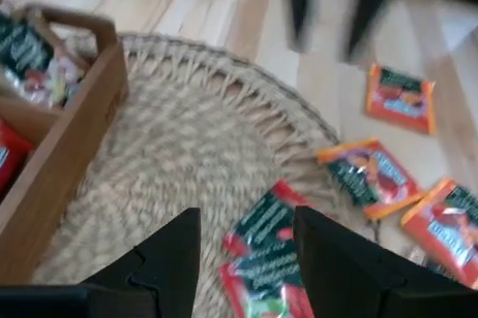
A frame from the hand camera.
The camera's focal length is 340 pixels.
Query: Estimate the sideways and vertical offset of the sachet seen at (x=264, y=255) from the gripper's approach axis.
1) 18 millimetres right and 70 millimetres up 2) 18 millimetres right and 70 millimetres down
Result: 2) 18 millimetres right and 70 millimetres down
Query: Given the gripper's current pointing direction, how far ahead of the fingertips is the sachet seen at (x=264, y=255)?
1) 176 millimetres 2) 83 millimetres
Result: 2) 83 millimetres
